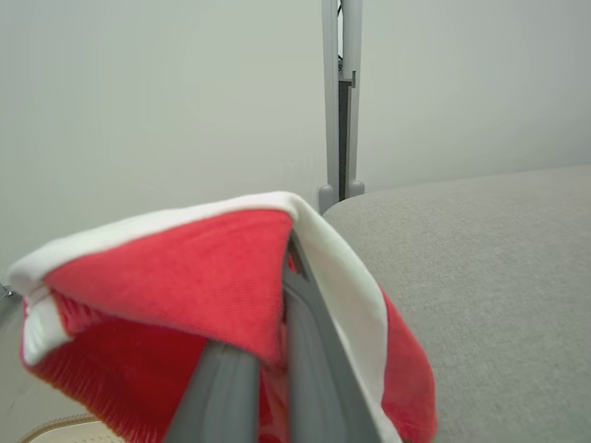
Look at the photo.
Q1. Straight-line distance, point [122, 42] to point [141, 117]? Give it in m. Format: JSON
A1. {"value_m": 0.141}

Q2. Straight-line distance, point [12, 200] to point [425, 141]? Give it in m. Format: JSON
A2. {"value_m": 1.000}

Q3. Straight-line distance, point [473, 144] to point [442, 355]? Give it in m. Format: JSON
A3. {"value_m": 0.682}

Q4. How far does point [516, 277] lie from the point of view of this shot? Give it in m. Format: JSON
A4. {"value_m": 0.292}

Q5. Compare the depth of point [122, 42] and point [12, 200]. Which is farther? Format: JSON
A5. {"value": "point [12, 200]"}

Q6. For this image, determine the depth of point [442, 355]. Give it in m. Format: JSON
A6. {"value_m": 0.244}

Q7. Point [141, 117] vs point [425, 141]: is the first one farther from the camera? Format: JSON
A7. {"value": false}

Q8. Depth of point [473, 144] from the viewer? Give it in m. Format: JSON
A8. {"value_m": 0.764}

